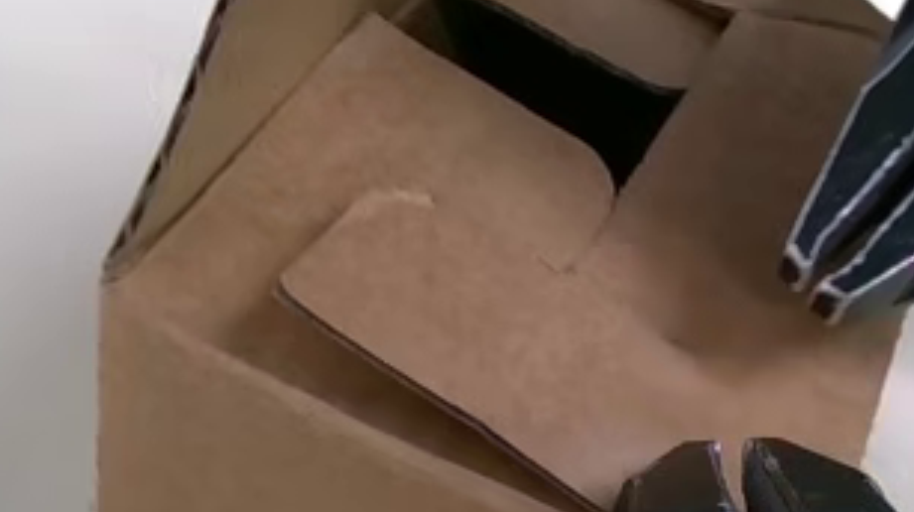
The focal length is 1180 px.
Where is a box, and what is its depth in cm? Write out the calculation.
Location: (439, 266)
Endpoints: (185, 95), (872, 410)
Apparent size = sqrt((872 - 185)**2 + (410 - 95)**2) = 756 px
Physical size ~ 6.7 cm
Depth = focal length * physical size / apparent size = 1180 * 6.7 / 756 = 10.5 cm
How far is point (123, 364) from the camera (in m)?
0.098
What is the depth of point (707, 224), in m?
0.120
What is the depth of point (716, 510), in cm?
8.0
